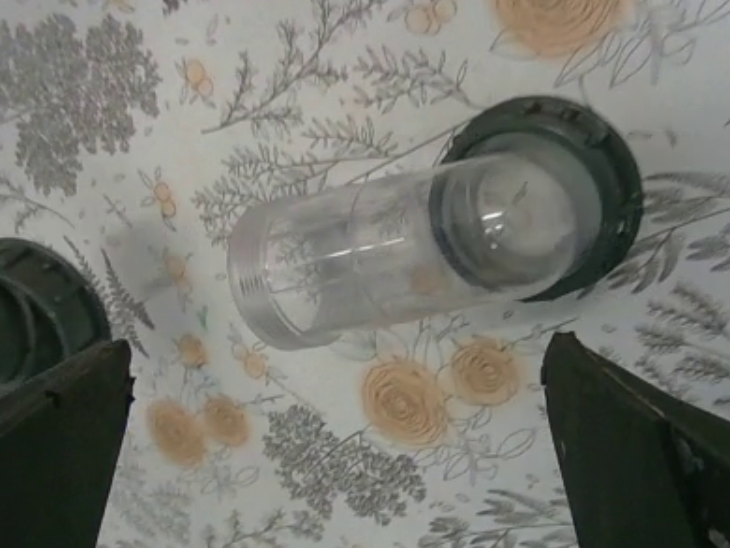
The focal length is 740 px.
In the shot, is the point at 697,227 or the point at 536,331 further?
the point at 536,331

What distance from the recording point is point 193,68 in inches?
12.09

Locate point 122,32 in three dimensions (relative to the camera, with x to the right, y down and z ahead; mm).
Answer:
(-107, -107, 320)

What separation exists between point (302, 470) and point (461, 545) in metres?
0.082

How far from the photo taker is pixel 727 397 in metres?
0.243

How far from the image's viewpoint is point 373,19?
10.25 inches

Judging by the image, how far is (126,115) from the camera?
0.334 meters

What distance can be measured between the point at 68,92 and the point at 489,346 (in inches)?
9.15

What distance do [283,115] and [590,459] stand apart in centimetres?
20.5

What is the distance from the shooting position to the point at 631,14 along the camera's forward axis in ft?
0.721

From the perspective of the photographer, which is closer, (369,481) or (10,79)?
(369,481)

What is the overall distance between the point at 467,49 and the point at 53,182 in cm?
23.5

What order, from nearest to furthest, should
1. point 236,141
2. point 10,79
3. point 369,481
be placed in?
point 236,141 < point 369,481 < point 10,79

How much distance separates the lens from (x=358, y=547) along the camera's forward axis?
1.150 feet

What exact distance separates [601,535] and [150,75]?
27.3 cm

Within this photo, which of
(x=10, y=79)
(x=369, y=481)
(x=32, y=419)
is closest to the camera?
(x=32, y=419)

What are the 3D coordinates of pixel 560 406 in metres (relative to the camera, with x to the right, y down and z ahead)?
(0.037, 0.025, 0.141)

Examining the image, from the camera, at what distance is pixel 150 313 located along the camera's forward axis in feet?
1.214

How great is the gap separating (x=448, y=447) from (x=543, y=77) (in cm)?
15.3

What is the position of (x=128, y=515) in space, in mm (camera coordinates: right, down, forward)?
(-143, 146, 440)

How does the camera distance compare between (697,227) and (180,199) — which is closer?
(697,227)

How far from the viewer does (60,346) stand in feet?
1.037

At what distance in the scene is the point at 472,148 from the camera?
9.64 inches
